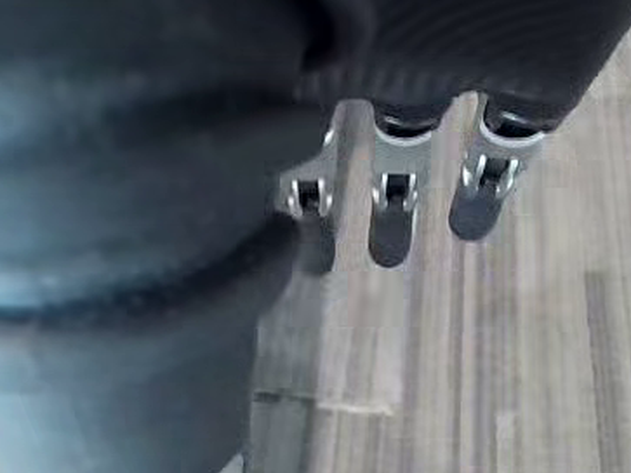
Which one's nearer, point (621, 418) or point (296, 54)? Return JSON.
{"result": "point (296, 54)"}
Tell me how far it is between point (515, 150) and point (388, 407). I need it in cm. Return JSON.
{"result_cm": 43.2}
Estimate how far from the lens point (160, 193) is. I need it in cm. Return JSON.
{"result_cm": 5.6}
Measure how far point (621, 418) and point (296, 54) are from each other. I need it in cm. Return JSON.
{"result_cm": 53.6}
